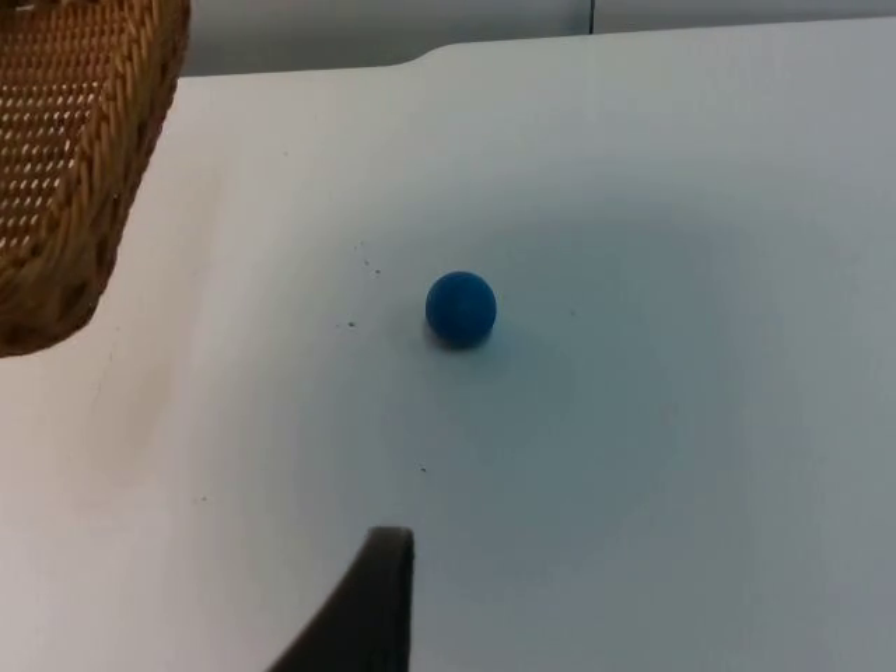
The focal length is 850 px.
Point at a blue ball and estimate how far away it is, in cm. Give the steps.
Location: (462, 307)
Edges: (461, 272), (461, 347)
Span in the image = 347 − 272 = 75 px
Real span ≈ 4.3 cm
Distance from the camera = focal length × real span ÷ span in the image = 850 × 4.3 ÷ 75 = 48.7 cm
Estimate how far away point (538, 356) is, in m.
0.482
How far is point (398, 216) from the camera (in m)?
0.571
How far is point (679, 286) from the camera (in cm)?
50.9
